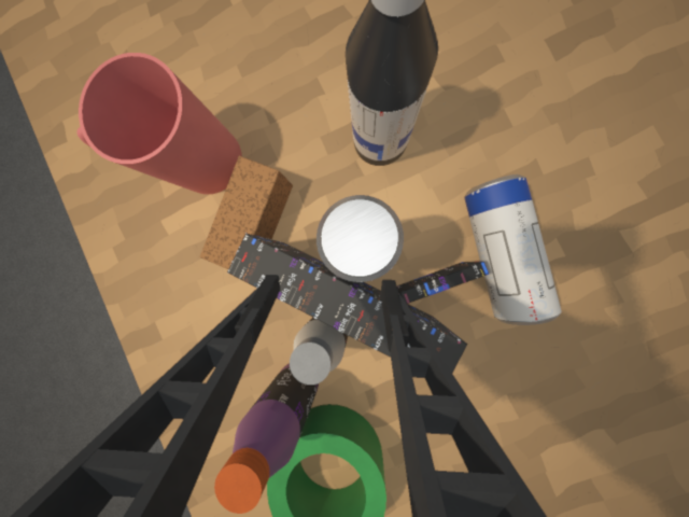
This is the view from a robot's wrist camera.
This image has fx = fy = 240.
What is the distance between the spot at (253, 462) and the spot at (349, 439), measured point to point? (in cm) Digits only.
11
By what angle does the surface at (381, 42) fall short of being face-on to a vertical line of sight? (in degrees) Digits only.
62
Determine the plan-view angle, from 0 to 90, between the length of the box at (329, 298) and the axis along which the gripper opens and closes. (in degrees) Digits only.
24
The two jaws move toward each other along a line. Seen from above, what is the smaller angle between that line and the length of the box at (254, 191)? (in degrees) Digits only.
71
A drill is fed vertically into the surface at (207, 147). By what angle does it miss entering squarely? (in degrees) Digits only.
88
